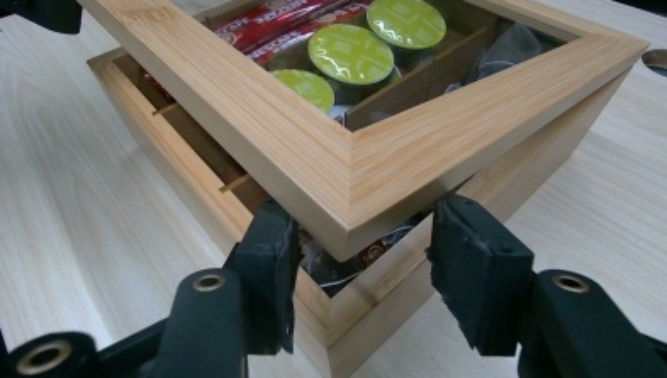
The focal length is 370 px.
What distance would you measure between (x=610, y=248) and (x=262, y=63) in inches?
9.28

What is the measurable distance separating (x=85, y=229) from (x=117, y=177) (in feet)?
0.15

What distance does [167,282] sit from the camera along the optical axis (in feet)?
0.70

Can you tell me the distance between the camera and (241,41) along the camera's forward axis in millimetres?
231

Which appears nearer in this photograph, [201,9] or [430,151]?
[430,151]

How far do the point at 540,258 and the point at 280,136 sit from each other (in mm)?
192

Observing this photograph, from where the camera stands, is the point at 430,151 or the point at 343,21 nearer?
the point at 430,151

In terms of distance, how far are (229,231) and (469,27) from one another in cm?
21.4

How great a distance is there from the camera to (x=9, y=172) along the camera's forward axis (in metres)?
0.27

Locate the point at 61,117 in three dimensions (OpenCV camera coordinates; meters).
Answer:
(-0.229, -0.060, 0.310)

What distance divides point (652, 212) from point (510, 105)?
186mm

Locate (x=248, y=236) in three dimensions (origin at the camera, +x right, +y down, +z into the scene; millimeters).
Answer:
(-18, 10, 78)

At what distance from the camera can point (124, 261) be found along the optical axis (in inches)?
8.76

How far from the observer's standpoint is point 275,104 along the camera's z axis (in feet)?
0.33

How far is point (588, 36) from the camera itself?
202mm

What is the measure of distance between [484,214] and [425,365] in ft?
0.42

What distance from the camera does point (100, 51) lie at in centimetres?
37.3

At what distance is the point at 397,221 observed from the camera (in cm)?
8.4

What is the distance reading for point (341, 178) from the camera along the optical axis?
0.268 ft

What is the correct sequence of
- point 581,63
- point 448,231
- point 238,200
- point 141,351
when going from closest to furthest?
1. point 141,351
2. point 448,231
3. point 238,200
4. point 581,63

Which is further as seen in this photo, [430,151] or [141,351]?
[430,151]

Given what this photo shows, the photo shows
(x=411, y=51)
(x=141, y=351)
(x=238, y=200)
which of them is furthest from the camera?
(x=411, y=51)

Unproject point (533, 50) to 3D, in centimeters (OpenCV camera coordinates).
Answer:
(11.7, -8.2, 21.6)
